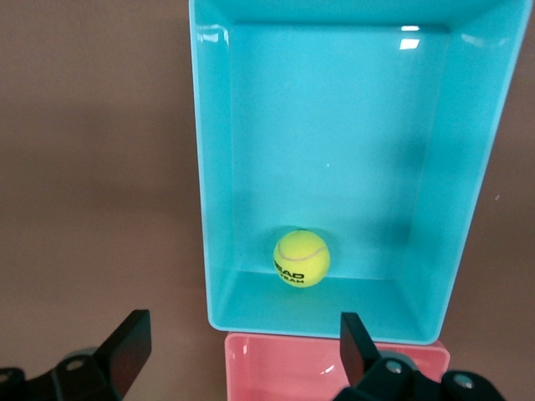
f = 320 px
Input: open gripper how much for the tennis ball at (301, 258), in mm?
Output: 66
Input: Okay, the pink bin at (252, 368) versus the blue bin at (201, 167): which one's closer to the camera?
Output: blue bin
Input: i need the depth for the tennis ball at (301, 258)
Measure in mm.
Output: 361
